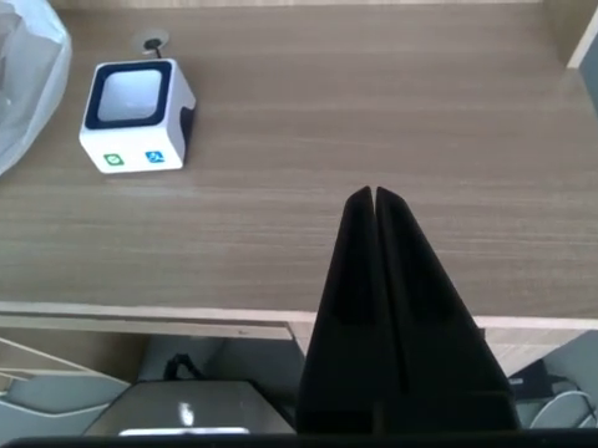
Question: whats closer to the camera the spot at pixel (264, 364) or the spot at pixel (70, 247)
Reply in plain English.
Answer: That would be the spot at pixel (70, 247).

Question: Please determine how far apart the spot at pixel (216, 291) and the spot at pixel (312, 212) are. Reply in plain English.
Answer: ~13 centimeters

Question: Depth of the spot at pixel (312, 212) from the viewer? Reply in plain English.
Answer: Its depth is about 43 centimeters.

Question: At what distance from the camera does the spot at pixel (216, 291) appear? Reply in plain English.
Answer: It's about 40 centimeters away.

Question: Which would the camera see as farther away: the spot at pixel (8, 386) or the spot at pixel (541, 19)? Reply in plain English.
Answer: The spot at pixel (8, 386) is the more distant one.

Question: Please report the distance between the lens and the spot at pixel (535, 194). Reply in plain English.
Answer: It's about 42 centimeters away.

